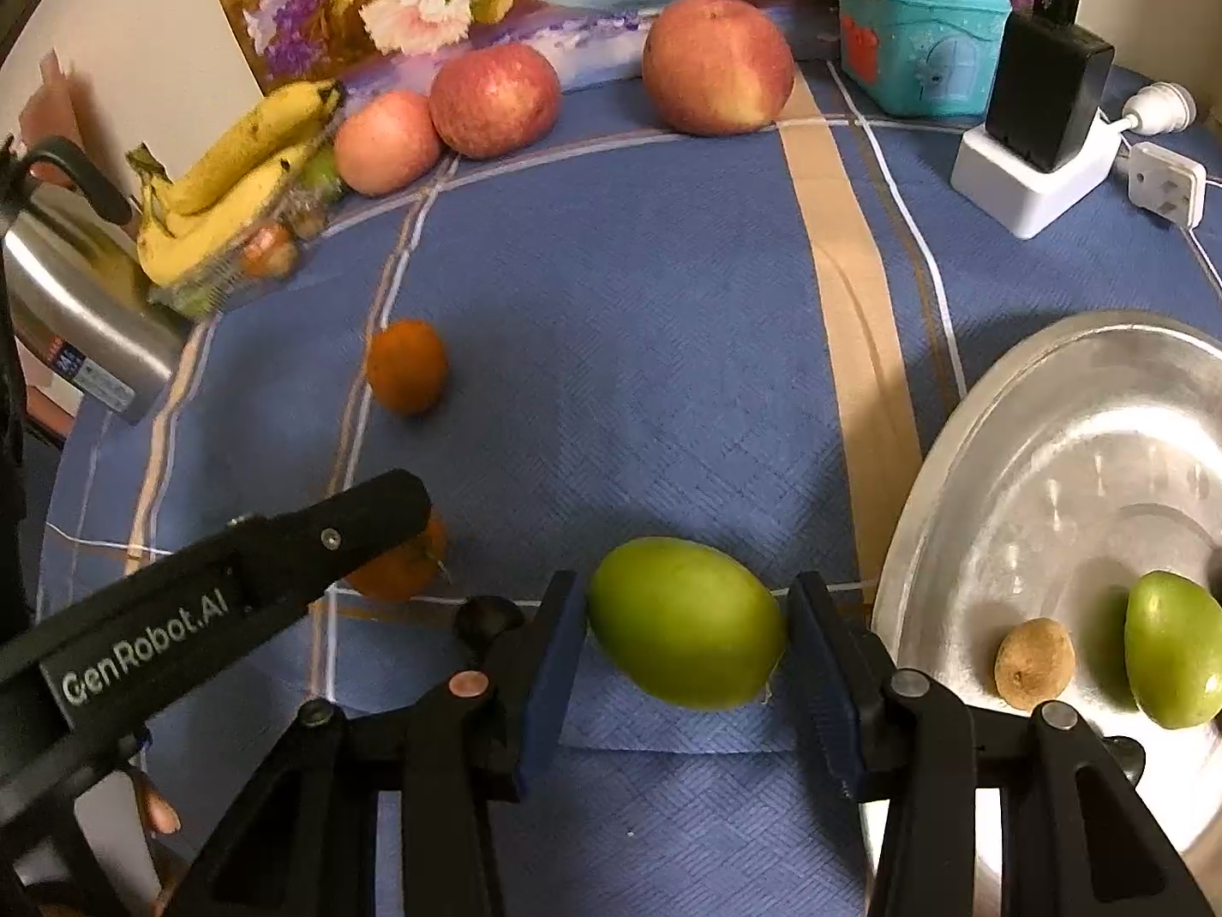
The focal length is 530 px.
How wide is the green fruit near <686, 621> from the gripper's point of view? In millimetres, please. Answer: 49 mm
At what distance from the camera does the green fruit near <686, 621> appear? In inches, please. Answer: 4.4 in
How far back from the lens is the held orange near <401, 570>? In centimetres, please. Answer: 13.1 cm
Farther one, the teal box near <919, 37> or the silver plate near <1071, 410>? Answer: The teal box
